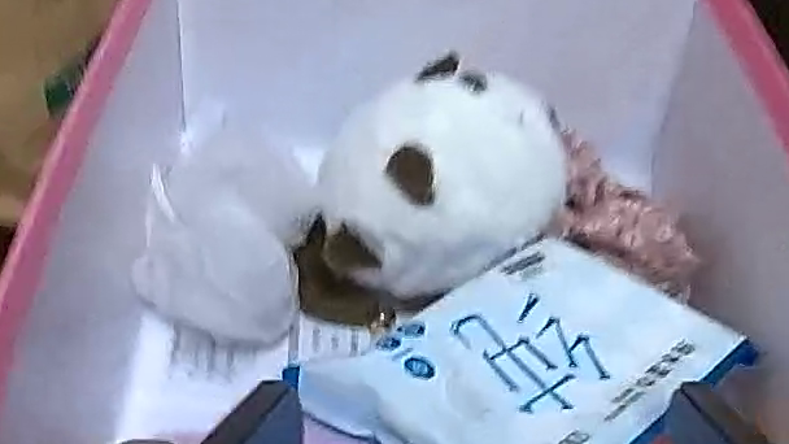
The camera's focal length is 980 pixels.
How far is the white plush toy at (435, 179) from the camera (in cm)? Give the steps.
Actual size ~ 8.6 cm
Endpoints: (323, 247), (550, 111)
Apparent size = sqrt((550 - 323)**2 + (247 - 111)**2) = 265 px
Depth = focal length * actual size / apparent size = 980 * 8.6 / 265 = 31.8 cm
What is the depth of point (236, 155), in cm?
29.2
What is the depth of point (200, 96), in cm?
37.4
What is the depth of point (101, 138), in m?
0.26
